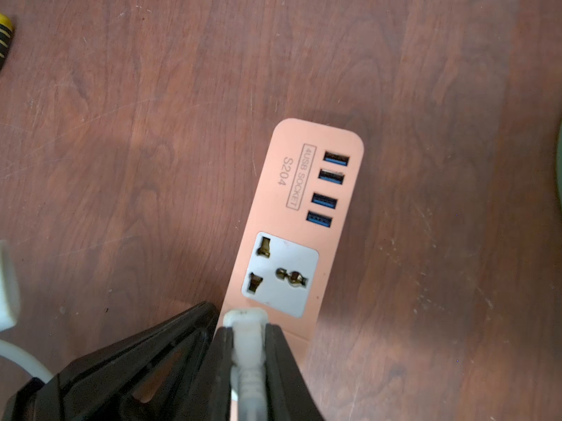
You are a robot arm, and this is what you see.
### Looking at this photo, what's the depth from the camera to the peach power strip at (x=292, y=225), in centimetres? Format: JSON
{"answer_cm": 12.0}

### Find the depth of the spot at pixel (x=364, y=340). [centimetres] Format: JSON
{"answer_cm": 15.1}

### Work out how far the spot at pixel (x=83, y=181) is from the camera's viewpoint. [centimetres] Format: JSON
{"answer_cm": 17.5}

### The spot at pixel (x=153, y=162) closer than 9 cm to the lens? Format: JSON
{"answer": false}

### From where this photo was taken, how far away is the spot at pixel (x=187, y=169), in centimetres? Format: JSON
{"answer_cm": 17.0}

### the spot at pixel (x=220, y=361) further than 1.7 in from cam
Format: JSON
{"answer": true}

